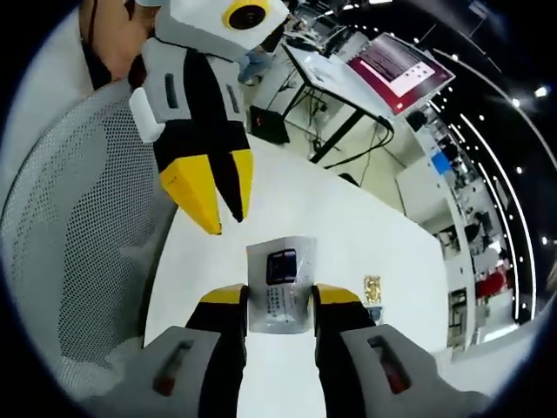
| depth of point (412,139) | 2.6 m. |
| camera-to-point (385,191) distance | 2.2 m. |
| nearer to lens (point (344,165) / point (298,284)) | Point (298,284). |
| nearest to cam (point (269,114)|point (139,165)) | Point (139,165). |
